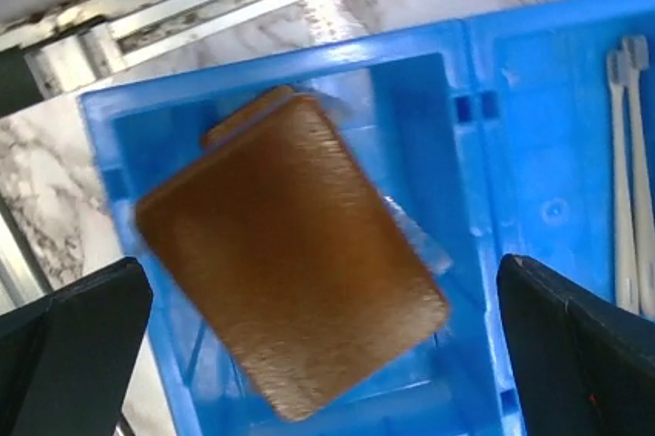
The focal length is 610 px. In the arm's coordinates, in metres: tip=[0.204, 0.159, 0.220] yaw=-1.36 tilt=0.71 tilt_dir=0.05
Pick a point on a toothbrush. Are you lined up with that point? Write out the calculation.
Toothbrush: at (626, 265)
Where the gripper would land, going straight down: (317, 252)
Offset right in the picture ≈ 0.214 m
Offset up in the picture ≈ -0.069 m
Picture right, in the arm's axes = (cos(yaw), sin(yaw)) = (cos(-1.36), sin(-1.36)) = (0.209, -0.978)
Picture up, in the arm's axes = (-sin(yaw), cos(yaw)) = (0.978, 0.209)
Move = offset right * picture right + offset up * picture up = 0.214 * (0.209, -0.978) + (-0.069) * (0.978, 0.209) = (-0.023, -0.224) m
New position = tip + move = (0.204, 0.159) + (-0.023, -0.224) = (0.181, -0.065) m
Length of the move = sqrt((-0.023)^2 + (-0.224)^2) = 0.225 m
Lined up (within 0.02 m)? 0.225 >= 0.02, so no
